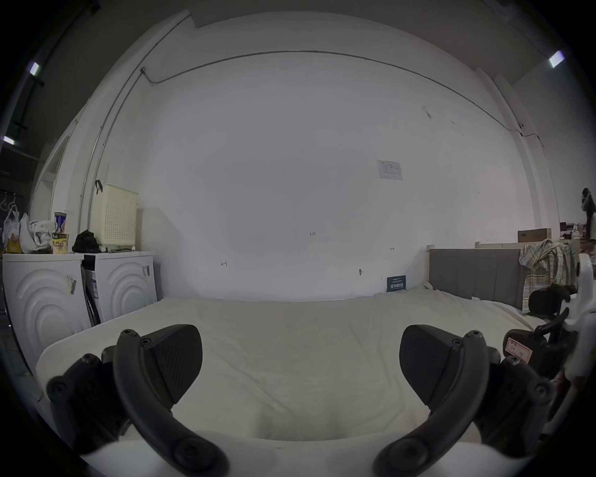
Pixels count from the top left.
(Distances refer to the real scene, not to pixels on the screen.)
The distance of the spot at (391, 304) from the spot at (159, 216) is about 6.1 feet.
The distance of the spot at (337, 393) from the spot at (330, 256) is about 3.1 feet.
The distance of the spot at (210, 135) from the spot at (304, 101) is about 2.9 feet.
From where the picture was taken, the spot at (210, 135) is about 4.1 feet away.
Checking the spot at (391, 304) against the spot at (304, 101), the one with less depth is the spot at (391, 304).
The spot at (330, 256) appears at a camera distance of 4.0 feet.
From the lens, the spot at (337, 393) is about 1.1 feet away.
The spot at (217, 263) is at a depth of 3.9 feet.
